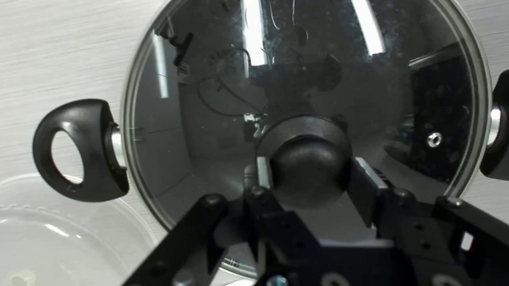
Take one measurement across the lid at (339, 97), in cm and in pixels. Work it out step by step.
True size ≈ 25.4 cm
Opposite edges: (122, 119), (489, 82)
Apparent size = √((489 - 122)² + (119 - 82)²) = 369 px
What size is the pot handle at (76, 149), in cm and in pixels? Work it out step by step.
True size ≈ 7.7 cm
Opposite edges: (68, 103), (86, 201)
Apparent size = √((86 - 68)² + (201 - 103)²) = 100 px
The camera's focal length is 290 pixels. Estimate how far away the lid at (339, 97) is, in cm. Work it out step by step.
Depth = focal length · true size / apparent size = 290 · 25.4 / 369 = 20.0 cm
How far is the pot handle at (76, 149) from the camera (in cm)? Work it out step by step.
Depth = focal length · true size / apparent size = 290 · 7.7 / 100 = 22.3 cm
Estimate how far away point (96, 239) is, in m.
0.324
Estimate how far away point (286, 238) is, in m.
0.091
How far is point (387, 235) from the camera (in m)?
0.111
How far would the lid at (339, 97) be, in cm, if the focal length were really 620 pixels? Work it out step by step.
Depth = focal length · true size / apparent size = 620 · 25.4 / 369 = 42.7 cm
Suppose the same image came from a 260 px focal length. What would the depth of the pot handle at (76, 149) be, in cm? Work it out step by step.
Depth = focal length · true size / apparent size = 260 · 7.7 / 100 = 20.0 cm
